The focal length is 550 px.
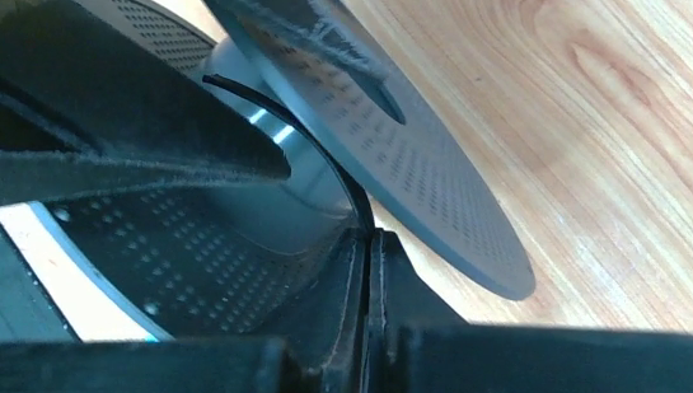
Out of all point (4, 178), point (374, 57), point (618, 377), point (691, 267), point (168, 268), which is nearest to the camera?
point (618, 377)

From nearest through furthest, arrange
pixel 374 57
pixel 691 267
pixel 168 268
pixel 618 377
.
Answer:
pixel 618 377 → pixel 374 57 → pixel 168 268 → pixel 691 267

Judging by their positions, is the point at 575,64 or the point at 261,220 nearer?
the point at 261,220

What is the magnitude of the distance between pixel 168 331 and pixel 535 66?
22.1 centimetres

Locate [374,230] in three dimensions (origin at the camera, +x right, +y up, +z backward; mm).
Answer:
(7, -9, -141)

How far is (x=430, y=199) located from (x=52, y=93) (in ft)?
0.267

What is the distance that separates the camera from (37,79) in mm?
94

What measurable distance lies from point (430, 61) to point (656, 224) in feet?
0.462

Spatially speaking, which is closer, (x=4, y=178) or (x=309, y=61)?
(x=4, y=178)

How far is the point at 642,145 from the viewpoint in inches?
10.31

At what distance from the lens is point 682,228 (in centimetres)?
26.0

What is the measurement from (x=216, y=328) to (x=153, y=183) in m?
0.052

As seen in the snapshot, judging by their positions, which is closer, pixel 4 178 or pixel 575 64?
pixel 4 178

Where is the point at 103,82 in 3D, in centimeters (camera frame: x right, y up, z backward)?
(-4.8, 2.3, -10.9)

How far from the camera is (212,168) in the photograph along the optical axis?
11.8 centimetres

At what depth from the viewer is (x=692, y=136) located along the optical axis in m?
0.255

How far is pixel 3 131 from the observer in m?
0.083

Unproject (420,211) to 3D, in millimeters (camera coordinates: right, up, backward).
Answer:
(16, -3, -120)

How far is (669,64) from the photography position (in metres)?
0.254

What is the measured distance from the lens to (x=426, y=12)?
0.943 ft

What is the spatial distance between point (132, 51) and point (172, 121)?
0.024m

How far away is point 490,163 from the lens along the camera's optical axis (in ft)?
0.936
